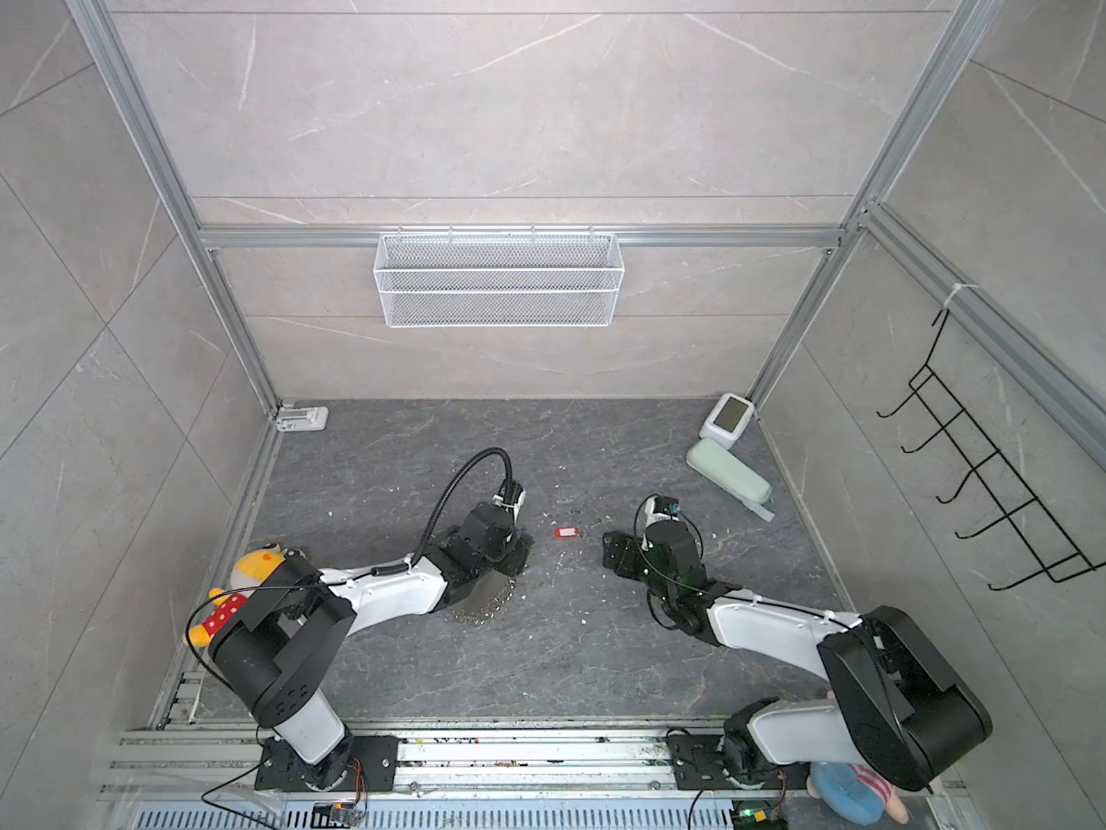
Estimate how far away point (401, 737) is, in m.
0.781
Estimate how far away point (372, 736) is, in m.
0.768
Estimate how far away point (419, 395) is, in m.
1.268
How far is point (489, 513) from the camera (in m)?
0.706
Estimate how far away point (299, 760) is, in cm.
61.1
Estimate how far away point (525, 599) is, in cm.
91.8
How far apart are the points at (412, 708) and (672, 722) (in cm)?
41.3
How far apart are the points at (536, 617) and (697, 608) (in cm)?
31.4
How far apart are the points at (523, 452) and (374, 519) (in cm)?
35.5
